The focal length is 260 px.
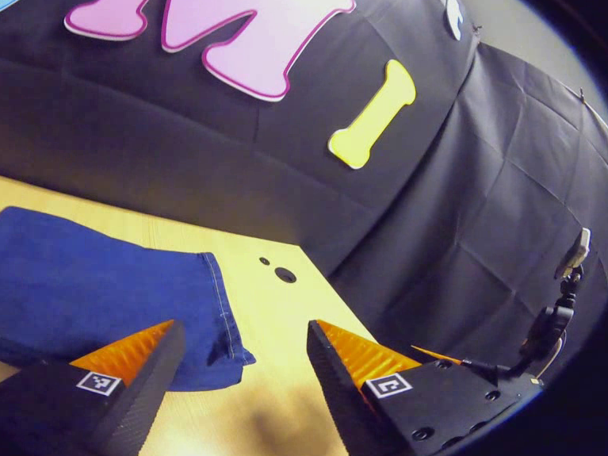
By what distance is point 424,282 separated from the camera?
782mm

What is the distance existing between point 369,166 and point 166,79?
473 millimetres

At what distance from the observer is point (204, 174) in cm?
39.5

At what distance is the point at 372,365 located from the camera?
0.092 metres

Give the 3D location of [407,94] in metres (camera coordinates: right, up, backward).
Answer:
(0.260, 0.335, -0.481)

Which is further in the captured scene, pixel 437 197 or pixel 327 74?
pixel 437 197

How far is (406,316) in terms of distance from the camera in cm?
81.6

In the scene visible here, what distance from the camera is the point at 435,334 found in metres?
0.787

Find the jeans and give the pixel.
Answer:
[83, 294]

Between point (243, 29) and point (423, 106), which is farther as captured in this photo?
point (423, 106)

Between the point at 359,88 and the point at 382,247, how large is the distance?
55.6 cm

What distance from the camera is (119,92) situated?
0.229m

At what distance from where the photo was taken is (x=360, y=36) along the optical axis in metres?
0.324

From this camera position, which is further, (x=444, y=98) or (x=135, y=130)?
(x=444, y=98)

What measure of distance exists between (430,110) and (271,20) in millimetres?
501

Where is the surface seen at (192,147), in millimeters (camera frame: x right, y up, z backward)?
(-171, 145, -350)

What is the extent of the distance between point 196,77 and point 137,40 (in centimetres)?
11.1

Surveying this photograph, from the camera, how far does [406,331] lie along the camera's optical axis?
82.5 cm
